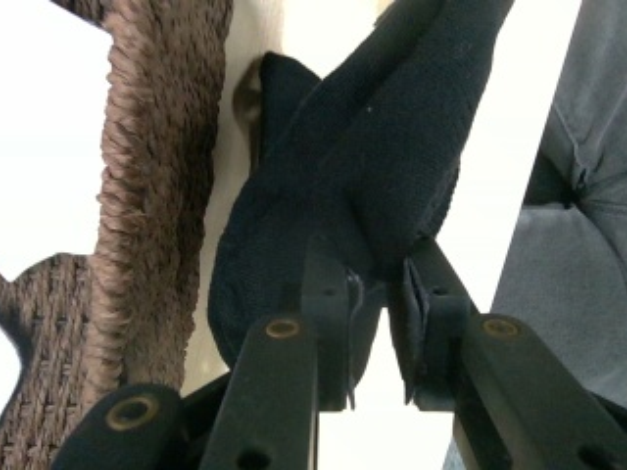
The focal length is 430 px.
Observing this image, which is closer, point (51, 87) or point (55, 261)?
point (51, 87)

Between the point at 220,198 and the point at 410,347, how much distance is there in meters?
0.153

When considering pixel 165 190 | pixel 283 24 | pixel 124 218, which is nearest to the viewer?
pixel 124 218

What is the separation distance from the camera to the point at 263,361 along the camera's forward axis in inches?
2.54

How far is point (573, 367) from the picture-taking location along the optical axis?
0.356 metres

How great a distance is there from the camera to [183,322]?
0.197 m

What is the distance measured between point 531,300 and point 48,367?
354mm

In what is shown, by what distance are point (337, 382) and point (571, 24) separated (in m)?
0.240

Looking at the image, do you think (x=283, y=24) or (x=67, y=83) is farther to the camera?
(x=283, y=24)

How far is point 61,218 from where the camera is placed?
19.7cm

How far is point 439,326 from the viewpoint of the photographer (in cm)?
7.6

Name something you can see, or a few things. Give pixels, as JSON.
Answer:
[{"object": "black sock", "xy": [383, 165]}]

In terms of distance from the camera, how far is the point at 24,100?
7.13 inches

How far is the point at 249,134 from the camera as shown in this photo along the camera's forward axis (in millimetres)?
211

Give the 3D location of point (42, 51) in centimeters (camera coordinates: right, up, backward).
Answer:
(-11.2, 7.6, -17.8)

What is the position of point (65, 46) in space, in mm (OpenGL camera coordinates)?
(-103, 79, -179)

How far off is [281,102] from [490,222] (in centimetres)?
13.7

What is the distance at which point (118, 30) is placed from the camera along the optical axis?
89mm
